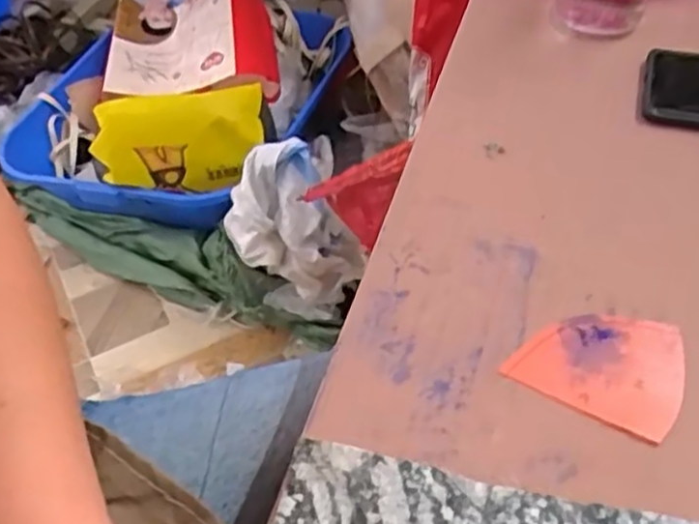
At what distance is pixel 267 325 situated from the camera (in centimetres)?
119.4

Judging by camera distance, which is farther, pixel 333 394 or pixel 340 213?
pixel 340 213

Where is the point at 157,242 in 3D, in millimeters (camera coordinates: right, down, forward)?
(-332, -34, 1271)

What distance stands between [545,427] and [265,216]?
72.8 centimetres

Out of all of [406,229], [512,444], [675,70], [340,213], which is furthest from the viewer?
[340,213]

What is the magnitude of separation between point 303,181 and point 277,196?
0.164 ft

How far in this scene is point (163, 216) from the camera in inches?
48.98

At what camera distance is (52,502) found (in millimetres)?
285

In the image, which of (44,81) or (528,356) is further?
(44,81)

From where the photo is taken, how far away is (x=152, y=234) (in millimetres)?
1284

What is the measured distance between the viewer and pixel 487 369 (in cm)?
36.6

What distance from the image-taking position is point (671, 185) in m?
0.457

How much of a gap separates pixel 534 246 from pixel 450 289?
5.8 centimetres

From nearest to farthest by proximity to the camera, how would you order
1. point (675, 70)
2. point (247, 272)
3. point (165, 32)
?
point (675, 70) → point (247, 272) → point (165, 32)

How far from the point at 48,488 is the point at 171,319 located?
0.997 metres

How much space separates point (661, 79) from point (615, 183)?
0.112 m

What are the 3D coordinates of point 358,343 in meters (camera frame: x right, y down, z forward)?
(0.005, 0.043, 0.385)

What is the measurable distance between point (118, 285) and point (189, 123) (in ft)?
1.126

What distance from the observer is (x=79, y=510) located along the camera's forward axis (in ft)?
0.940

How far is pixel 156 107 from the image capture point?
44.57 inches

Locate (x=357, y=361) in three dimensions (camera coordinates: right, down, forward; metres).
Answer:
(0.004, 0.051, 0.377)

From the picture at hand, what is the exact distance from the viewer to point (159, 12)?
140.8 cm

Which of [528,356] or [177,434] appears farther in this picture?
[177,434]
